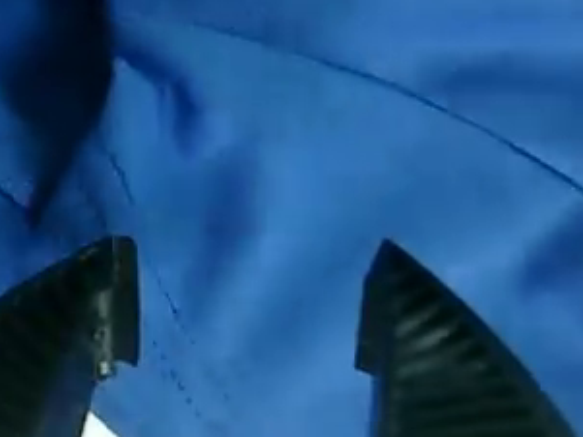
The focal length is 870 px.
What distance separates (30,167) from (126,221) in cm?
1.8

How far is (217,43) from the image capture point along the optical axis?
5.37 inches

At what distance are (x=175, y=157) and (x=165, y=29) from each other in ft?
0.068

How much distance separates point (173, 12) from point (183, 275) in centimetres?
4.4

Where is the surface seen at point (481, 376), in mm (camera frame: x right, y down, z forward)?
(21, 17, 103)

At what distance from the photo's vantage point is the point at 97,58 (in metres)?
0.135

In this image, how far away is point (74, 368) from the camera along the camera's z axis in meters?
0.109

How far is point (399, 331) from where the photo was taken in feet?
0.358

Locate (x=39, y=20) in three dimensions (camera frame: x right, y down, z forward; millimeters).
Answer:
(-39, -31, 132)

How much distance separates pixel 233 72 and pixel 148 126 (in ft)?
0.053

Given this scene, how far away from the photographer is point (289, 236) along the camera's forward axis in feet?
0.487

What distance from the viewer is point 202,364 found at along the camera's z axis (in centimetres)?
15.5

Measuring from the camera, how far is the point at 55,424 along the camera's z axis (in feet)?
0.333

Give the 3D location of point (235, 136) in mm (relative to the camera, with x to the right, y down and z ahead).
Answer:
(-9, -13, 141)

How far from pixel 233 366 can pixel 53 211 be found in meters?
0.043

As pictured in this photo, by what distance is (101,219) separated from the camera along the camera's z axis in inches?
5.52

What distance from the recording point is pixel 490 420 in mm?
96
